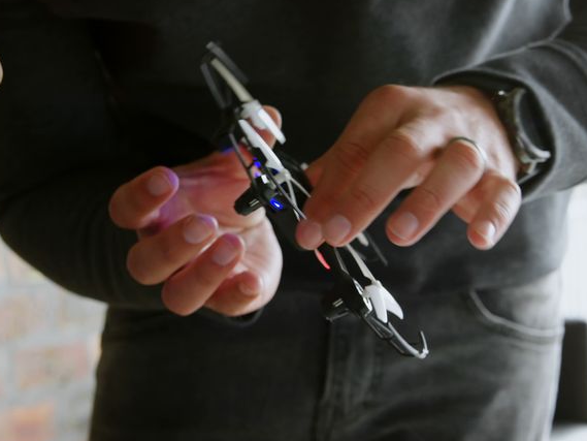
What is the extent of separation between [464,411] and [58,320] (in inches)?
54.7

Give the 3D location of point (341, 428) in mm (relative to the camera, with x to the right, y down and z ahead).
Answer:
(41, 176, 990)

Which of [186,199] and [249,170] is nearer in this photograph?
[249,170]

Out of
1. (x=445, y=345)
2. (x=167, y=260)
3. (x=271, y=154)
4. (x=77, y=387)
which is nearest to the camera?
(x=271, y=154)

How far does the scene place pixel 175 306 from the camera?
834mm

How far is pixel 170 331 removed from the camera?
1022mm

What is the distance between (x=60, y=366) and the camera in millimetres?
2268

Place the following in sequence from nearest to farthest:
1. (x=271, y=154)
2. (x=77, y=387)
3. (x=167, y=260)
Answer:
(x=271, y=154)
(x=167, y=260)
(x=77, y=387)

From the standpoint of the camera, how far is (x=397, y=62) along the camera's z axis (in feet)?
3.16

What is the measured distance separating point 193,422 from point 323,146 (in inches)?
10.5

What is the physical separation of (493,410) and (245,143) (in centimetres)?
42

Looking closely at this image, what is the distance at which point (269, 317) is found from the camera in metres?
1.00

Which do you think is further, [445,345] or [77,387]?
[77,387]

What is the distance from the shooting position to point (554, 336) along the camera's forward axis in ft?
3.54

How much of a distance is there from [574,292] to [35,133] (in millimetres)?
1819

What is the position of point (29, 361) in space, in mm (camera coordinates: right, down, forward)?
(-510, 274, 2207)

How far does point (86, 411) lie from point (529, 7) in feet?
5.04

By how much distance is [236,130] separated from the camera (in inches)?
28.5

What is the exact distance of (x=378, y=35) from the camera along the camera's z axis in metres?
0.95

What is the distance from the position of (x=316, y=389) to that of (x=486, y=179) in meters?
0.34

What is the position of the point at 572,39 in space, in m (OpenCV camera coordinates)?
(0.20, -0.13, 0.86)

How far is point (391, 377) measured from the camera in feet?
3.24
